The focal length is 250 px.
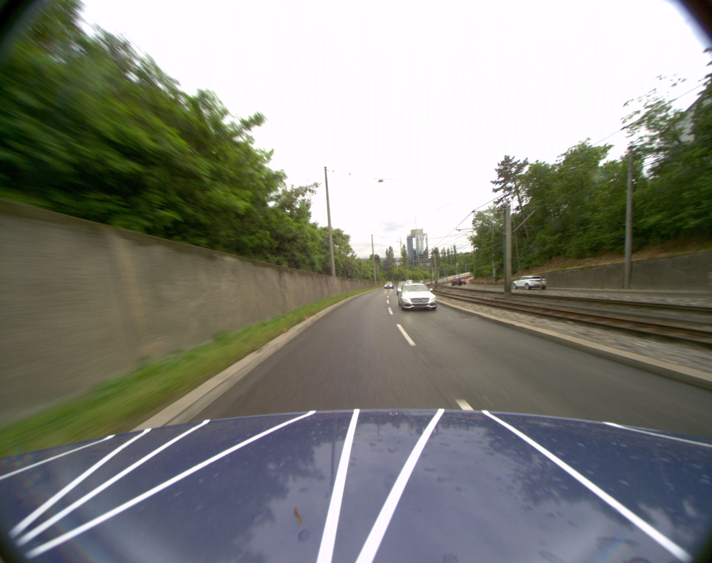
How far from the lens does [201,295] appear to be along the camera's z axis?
5.75 metres

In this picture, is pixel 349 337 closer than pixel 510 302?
Yes

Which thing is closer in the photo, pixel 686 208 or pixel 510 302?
pixel 510 302

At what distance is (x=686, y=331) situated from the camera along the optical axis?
21.7 feet

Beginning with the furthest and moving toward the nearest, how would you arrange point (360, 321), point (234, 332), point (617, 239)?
point (617, 239) > point (360, 321) > point (234, 332)

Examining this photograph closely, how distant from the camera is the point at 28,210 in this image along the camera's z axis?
13.8 feet

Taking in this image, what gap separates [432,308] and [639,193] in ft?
72.1

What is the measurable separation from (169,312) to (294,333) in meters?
3.61

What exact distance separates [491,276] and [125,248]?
55173 millimetres

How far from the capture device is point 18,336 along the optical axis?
2671mm

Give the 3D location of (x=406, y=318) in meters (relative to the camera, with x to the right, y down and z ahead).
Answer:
(2.13, 1.50, 10.93)

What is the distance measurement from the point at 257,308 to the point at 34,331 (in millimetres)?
5644

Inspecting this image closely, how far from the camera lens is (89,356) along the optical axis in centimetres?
331

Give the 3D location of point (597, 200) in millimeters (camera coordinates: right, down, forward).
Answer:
(27371, -9504, 28453)

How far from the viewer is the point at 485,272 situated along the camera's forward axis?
56523 millimetres

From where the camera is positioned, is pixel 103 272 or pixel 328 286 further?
pixel 328 286

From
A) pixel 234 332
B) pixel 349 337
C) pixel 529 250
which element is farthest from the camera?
pixel 529 250

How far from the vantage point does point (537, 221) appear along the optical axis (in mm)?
40682

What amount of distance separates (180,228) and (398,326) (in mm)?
7758

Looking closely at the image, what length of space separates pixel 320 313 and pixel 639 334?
10982mm

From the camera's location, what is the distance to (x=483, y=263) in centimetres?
5692

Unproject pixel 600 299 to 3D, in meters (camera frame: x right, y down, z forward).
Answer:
(13.64, 0.83, 14.04)

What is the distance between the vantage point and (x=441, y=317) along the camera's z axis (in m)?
10.9
